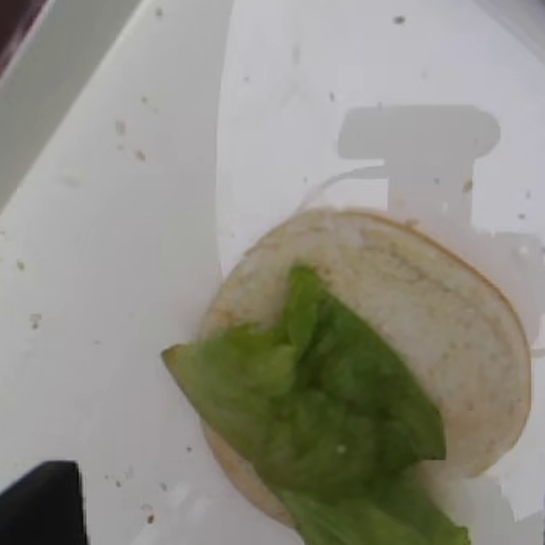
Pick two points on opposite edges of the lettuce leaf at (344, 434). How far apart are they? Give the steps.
Physical span ~ 4.7 cm
Endpoints: (273, 493), (413, 379)
Span in pixels = sqrt((413 - 273)**2 + (493 - 379)**2) = 181 px
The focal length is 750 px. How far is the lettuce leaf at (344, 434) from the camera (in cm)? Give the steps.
Distance = focal length * physical span / span in pixels = 750 * 4.7 / 181 = 19.5 cm
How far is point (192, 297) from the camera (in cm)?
21.4
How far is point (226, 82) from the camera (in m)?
0.199
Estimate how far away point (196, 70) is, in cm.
19.9
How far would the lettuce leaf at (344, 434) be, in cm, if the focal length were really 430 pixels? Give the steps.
Distance = focal length * physical span / span in pixels = 430 * 4.7 / 181 = 11.2 cm
